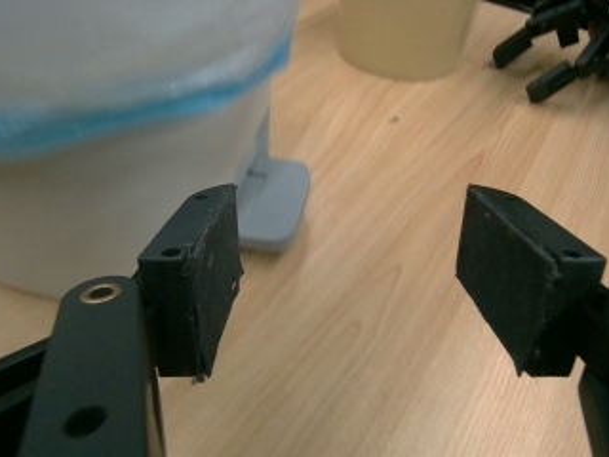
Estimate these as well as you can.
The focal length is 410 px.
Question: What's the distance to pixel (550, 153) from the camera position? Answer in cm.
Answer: Approx. 33.9 centimetres

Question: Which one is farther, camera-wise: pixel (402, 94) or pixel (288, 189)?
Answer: Pixel (402, 94)

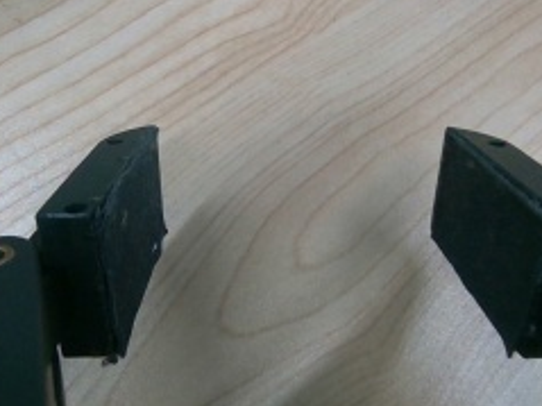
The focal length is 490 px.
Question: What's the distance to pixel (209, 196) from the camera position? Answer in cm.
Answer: Approx. 11.7 centimetres

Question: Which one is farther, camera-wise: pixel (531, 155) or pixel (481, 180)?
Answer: Pixel (531, 155)

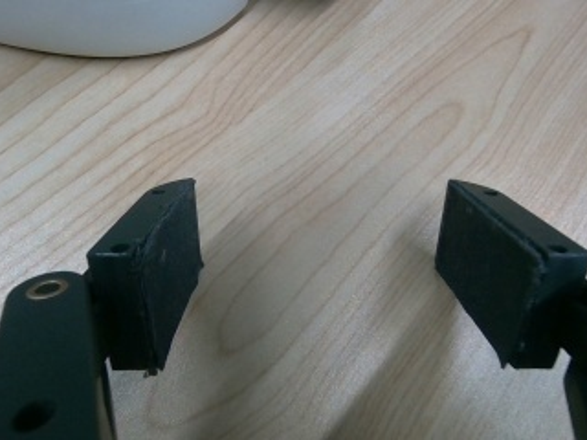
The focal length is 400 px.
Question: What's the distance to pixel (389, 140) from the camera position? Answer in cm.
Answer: Approx. 12.3 centimetres

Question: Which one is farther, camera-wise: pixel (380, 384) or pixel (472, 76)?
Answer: Pixel (472, 76)

